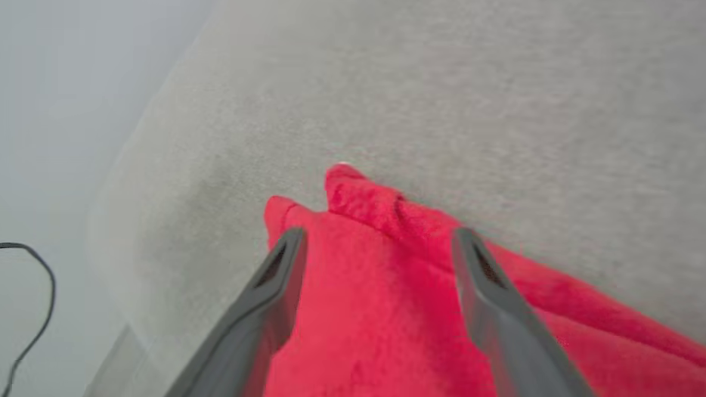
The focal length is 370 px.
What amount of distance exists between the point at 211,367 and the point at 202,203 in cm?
28.4

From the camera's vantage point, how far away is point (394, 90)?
0.257 meters

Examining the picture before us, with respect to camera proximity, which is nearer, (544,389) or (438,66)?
(544,389)

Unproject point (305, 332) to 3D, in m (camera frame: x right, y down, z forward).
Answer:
(-0.027, 0.075, 0.207)

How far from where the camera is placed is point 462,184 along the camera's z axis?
0.651ft

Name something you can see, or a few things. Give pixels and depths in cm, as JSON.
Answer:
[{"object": "red cloth", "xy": [382, 358], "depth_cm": 17.7}]

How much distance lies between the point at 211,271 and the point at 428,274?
0.593 feet

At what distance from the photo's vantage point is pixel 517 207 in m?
0.176

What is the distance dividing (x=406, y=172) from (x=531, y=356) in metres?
0.163

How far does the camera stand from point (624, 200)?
0.502 ft

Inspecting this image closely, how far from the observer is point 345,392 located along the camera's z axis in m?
0.180

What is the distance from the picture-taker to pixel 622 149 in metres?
0.162

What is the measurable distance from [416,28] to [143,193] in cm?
31.4

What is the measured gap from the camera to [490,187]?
0.189 m

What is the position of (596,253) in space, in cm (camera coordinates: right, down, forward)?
(10.3, 2.3, 15.0)

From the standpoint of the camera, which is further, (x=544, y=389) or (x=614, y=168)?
(x=614, y=168)

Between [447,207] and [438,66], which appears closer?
[447,207]

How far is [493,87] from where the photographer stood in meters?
0.216
